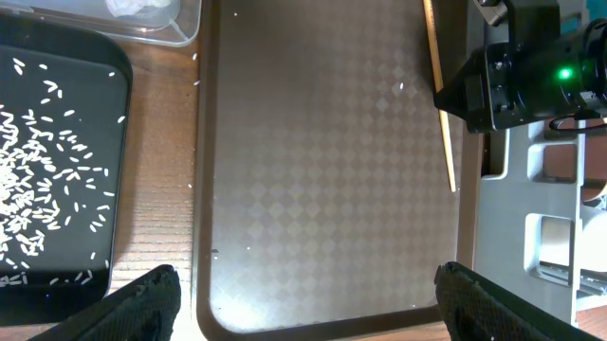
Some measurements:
Which is the more distant of the spot at (534, 264) and the spot at (15, 44)? Reply in plain English. From the camera's viewpoint, the farther of the spot at (534, 264) and the spot at (15, 44) is the spot at (534, 264).
Which is the more distant of the spot at (406, 298) and the spot at (213, 29)? Reply in plain English. From the camera's viewpoint, the farther of the spot at (406, 298) and the spot at (213, 29) is the spot at (406, 298).
Which is the more distant of the spot at (311, 224) and the spot at (142, 232)? Reply in plain English. From the camera's viewpoint, the farther of the spot at (311, 224) and the spot at (142, 232) is the spot at (311, 224).
What is the direct line distance between the spot at (311, 224) and the spot at (15, 44)? Answer in centimetres. Reply in plain English. The distance of the spot at (311, 224) from the spot at (15, 44) is about 25.9 centimetres.
How far do you reckon the spot at (534, 264) is from the spot at (484, 123)? Answer in centimetres. Reply in plain English. Between the spot at (534, 264) and the spot at (484, 123), the distance is 17.1 centimetres.
What distance is the spot at (484, 123) from the camera at? Answer in centimetres. Reply in plain English. The depth of the spot at (484, 123) is 24.8 centimetres.
Length of the straight line joining the spot at (213, 29) and the spot at (406, 298)? Answer in centimetres. Reply in plain English. Measured in 3D, the distance from the spot at (213, 29) to the spot at (406, 298) is 32.4 centimetres.
